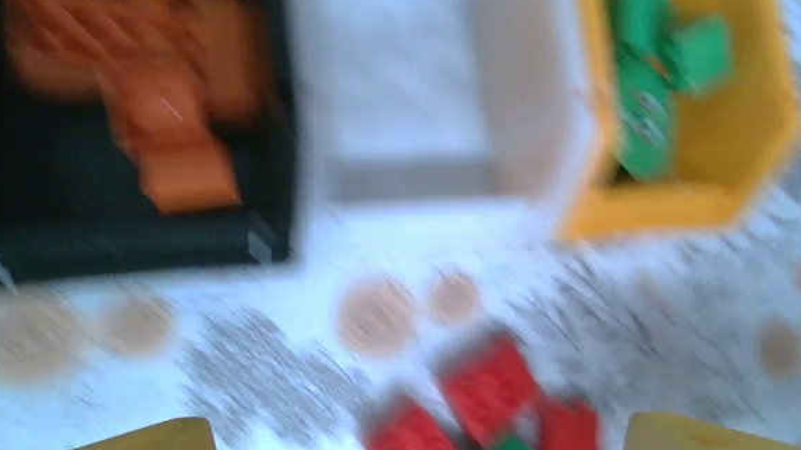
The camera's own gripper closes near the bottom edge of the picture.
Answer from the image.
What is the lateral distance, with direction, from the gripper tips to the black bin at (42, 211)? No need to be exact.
Left 16 cm
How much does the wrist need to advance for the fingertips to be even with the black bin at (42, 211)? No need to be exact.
14 cm
